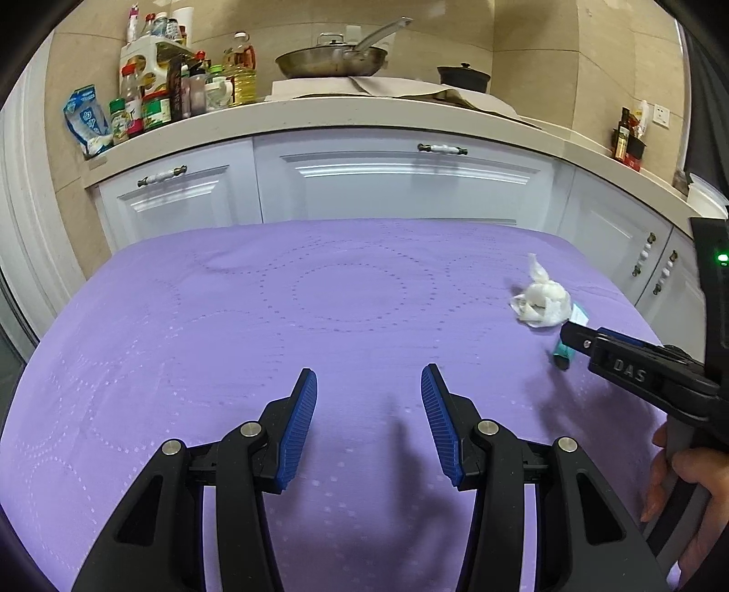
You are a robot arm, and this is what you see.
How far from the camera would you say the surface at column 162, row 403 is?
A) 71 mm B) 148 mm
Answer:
B) 148 mm
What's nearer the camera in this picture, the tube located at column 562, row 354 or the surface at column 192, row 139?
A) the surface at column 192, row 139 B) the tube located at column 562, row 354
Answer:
B) the tube located at column 562, row 354
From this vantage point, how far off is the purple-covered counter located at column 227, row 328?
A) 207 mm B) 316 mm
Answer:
A) 207 mm
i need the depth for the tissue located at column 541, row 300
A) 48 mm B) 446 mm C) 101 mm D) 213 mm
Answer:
D) 213 mm
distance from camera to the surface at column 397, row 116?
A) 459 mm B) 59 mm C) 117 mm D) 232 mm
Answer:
A) 459 mm
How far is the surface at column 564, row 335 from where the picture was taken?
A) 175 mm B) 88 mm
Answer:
A) 175 mm
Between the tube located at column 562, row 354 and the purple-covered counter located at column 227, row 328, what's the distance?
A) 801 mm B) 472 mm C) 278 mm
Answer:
C) 278 mm
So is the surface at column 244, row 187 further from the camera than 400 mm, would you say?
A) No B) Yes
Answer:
B) Yes
